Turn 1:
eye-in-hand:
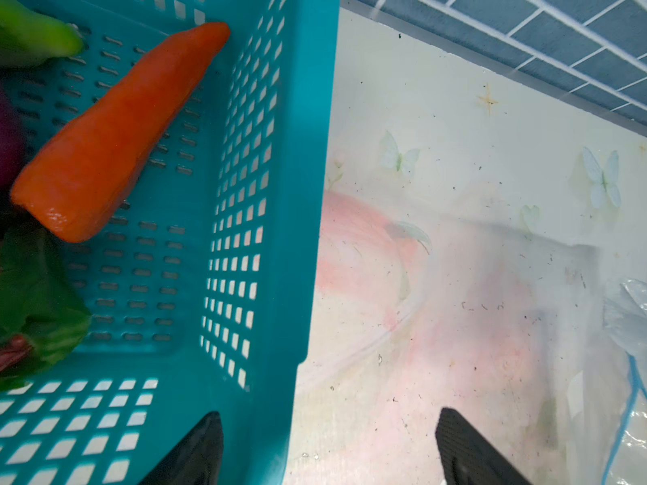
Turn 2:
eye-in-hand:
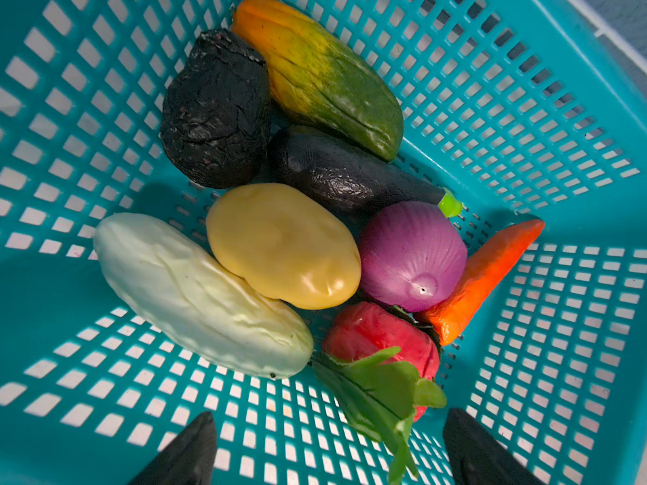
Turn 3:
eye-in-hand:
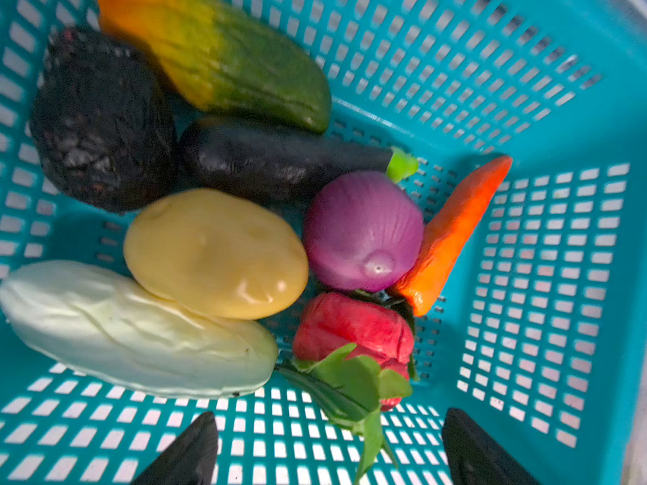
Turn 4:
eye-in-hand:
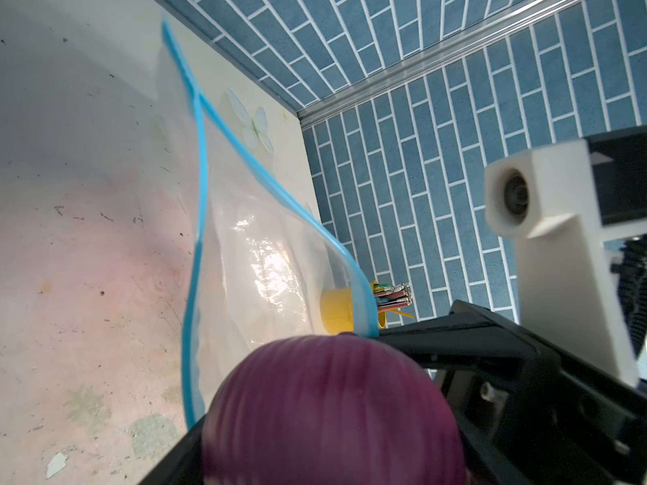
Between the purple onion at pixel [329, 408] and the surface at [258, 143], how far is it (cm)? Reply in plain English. The distance separating the surface at [258, 143] and the purple onion at pixel [329, 408] is roughly 47.8 cm.
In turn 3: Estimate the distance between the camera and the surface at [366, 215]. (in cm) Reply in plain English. By my estimate, the surface at [366, 215] is 15.0 cm from the camera.
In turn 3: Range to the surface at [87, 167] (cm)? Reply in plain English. The camera sees the surface at [87, 167] at a depth of 12.2 cm.
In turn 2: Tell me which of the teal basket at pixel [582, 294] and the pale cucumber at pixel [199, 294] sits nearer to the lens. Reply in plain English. For the teal basket at pixel [582, 294] versus the pale cucumber at pixel [199, 294], closer to the camera is the pale cucumber.
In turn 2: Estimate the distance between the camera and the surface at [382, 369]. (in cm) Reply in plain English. The surface at [382, 369] sits 14.5 cm from the camera.
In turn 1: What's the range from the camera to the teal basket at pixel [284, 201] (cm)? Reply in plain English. The teal basket at pixel [284, 201] lies at roughly 10.2 cm from the camera.
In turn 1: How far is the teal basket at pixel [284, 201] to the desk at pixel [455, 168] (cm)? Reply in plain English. The straight-line distance between the teal basket at pixel [284, 201] and the desk at pixel [455, 168] is 24.2 cm.
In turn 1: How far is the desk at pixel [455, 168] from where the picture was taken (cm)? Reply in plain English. The estimated depth of the desk at pixel [455, 168] from the camera is 28.2 cm.
